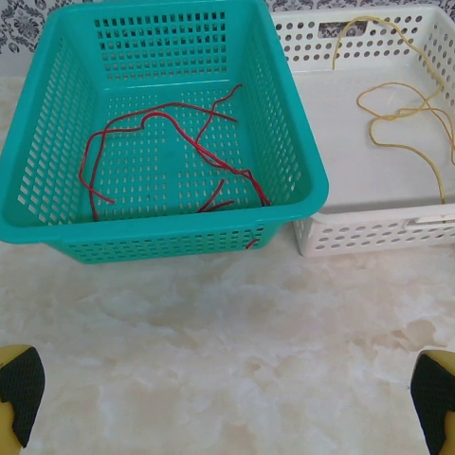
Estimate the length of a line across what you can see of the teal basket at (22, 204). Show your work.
True span: about 26.1 cm
Opposite edges: (5, 141), (304, 113)
Span in pixels = sqrt((304 - 5)^2 + (141 - 113)^2) = 300 px
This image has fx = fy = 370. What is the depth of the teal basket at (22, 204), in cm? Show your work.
Distance = focal length * true span / span in pixels = 370 * 26.1 / 300 = 32.2 cm
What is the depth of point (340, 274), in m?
0.360
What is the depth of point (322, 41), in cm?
50.5
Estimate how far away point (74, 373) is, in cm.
31.2
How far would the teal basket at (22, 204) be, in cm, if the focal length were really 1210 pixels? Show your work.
Distance = focal length * true span / span in pixels = 1210 * 26.1 / 300 = 105.3 cm
